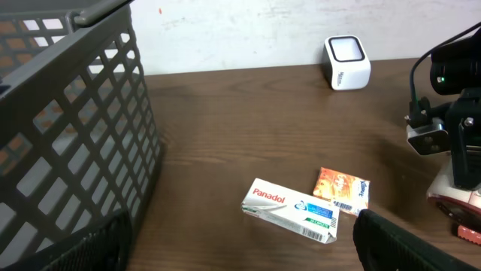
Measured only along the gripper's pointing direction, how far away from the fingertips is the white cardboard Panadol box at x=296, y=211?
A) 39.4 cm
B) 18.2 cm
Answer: B) 18.2 cm
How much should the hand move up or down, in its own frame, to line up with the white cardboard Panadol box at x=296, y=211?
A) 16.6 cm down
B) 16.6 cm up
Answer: A) 16.6 cm down
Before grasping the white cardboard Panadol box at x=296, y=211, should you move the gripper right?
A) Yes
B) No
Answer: A) Yes
